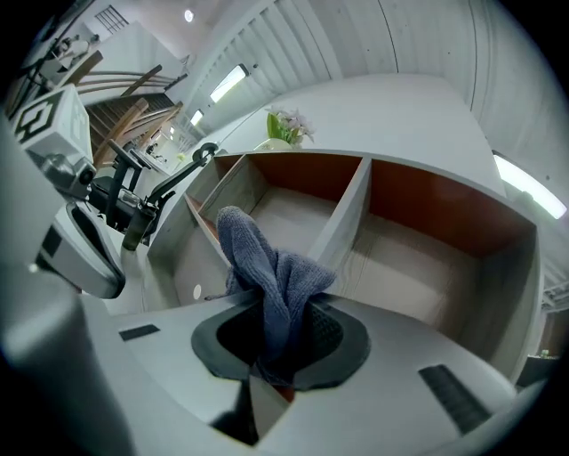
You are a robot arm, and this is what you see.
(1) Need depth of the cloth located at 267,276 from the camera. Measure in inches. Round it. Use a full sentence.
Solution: The camera is separated from the cloth located at 267,276 by 3in.
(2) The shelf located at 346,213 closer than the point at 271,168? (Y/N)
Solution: Y
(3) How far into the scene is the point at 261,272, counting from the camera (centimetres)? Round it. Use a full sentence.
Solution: The range from the camera to the point at 261,272 is 8cm.
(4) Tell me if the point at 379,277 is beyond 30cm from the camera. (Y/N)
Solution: N
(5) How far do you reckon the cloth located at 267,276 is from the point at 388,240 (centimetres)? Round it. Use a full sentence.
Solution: The vector from the cloth located at 267,276 to the point at 388,240 has a length of 23cm.
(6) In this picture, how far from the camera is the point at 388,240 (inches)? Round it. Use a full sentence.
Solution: The depth of the point at 388,240 is 8in.
